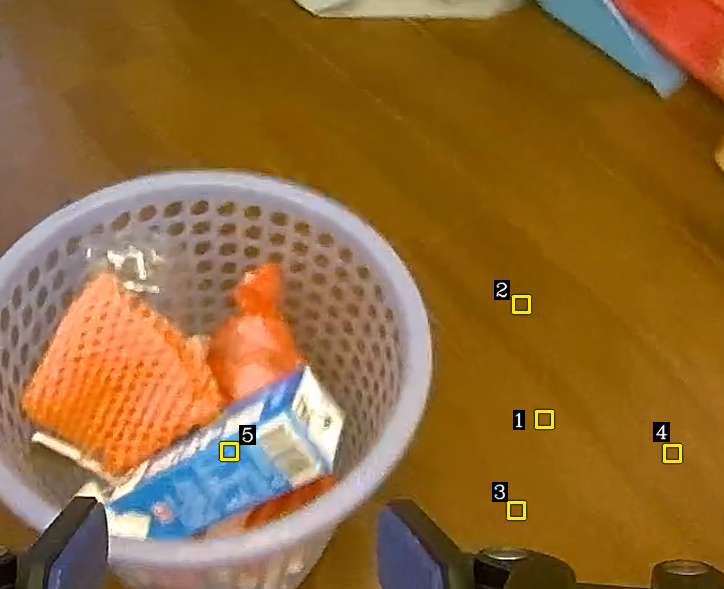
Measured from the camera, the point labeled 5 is 14.6in away.
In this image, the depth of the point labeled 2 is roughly 25.5in.
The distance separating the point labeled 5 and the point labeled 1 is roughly 11.4in.
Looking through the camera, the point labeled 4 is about 22.4in away.
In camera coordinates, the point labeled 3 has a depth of 21.2in.
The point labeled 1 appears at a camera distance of 23.0in.
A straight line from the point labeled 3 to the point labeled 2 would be 7.0in long.
